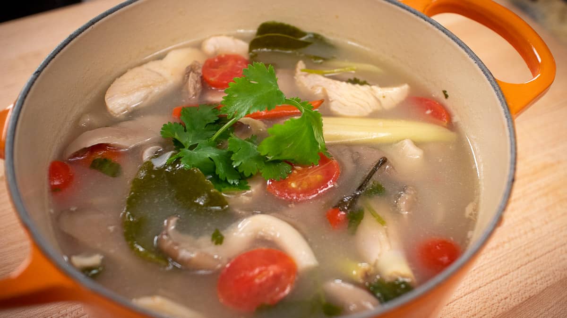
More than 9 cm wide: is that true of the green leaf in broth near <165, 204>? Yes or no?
No

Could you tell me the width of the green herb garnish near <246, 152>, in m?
Roughly 0.063 m

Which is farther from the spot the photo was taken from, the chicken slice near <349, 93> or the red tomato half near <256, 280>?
The chicken slice

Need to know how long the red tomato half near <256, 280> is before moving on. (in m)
Roughly 0.029 m

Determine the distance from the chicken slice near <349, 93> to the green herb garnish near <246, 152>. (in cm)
Roughly 7.1 cm

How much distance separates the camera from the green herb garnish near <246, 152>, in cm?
Roughly 29.5 cm

